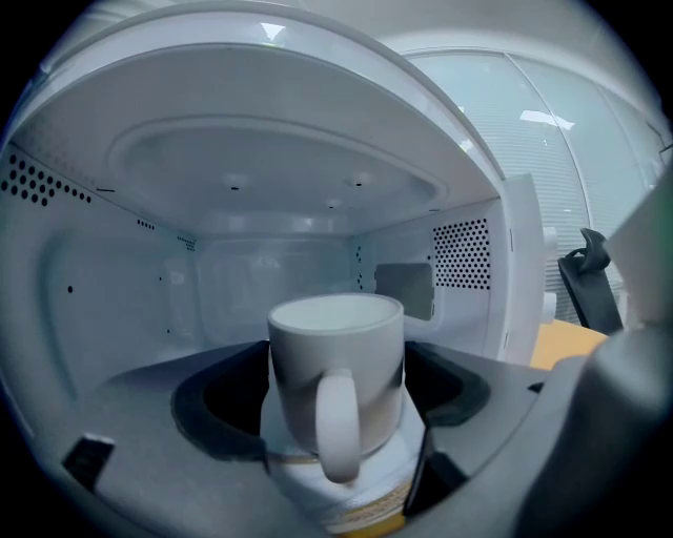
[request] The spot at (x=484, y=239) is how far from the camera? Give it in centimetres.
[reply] Roughly 11.2 cm
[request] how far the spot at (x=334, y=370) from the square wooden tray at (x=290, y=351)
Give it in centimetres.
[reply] This photo doesn't show any square wooden tray.
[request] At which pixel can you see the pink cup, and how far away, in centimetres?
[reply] I can't tell, because I don't see any pink cup.
